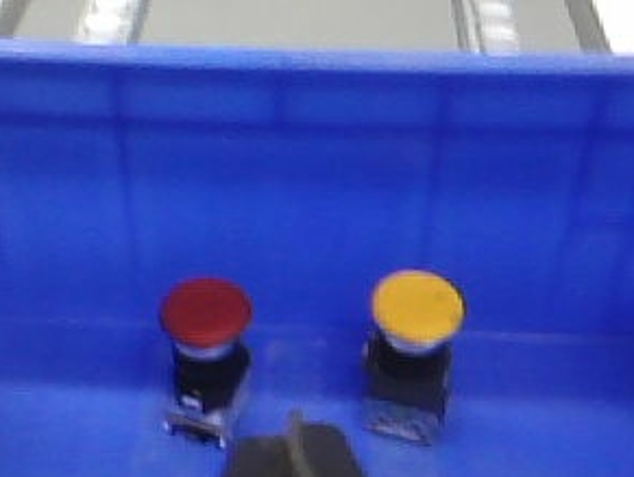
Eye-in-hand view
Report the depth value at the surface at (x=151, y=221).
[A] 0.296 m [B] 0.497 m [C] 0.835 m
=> [B]
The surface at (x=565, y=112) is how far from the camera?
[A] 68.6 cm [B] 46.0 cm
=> [B]
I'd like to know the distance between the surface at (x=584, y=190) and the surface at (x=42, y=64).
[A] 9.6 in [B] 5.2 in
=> [A]
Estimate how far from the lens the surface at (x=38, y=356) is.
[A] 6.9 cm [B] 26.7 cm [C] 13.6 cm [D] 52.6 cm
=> [D]
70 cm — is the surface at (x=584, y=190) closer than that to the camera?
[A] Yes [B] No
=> [A]
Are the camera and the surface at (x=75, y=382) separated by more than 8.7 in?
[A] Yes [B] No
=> [A]
